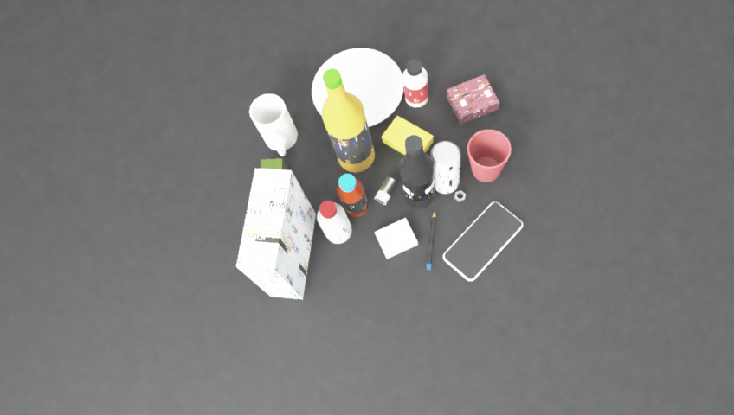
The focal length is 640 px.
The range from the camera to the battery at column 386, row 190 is 1.3m.
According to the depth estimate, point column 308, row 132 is 1.3m from the camera.
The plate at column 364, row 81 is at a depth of 1.4m.
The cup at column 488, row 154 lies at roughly 1.3m from the camera.
